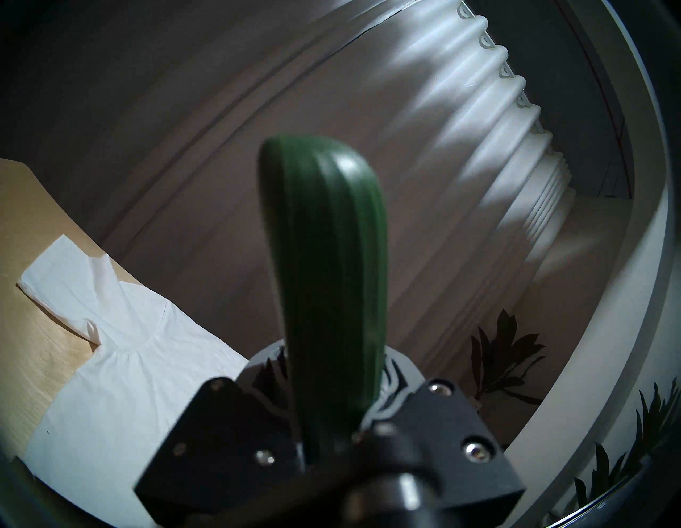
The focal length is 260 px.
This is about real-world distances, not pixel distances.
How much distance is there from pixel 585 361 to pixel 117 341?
124.7 centimetres

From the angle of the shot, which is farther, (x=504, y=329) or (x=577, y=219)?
(x=577, y=219)

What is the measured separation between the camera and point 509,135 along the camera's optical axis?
142.0 cm

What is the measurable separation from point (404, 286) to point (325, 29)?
3.966ft

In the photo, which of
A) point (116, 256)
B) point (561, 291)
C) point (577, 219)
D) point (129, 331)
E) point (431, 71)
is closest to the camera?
point (129, 331)

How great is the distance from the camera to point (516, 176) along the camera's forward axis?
4.849ft

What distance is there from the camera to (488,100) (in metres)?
1.348

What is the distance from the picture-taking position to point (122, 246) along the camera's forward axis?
831mm

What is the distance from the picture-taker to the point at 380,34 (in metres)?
1.063

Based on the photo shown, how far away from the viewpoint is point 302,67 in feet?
3.144

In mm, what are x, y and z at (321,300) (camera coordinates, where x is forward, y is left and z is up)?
(63, 4, -9)

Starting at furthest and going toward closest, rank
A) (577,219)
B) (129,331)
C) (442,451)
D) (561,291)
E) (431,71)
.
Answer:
(577,219) > (561,291) > (431,71) > (129,331) > (442,451)

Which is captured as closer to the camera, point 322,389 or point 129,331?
point 322,389

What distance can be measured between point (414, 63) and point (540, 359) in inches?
64.51

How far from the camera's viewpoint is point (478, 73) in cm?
127.3

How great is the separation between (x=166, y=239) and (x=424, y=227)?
1.133 m

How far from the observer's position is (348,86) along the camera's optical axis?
105.0 centimetres

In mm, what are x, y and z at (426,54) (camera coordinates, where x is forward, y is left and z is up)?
(1166, -460, 1060)

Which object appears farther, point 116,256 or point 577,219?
point 577,219

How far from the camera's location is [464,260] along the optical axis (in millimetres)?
1367

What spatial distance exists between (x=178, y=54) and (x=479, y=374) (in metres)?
1.952

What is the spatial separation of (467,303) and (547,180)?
41.13 inches

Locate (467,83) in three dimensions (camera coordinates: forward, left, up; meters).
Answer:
(1.267, -0.719, 0.986)
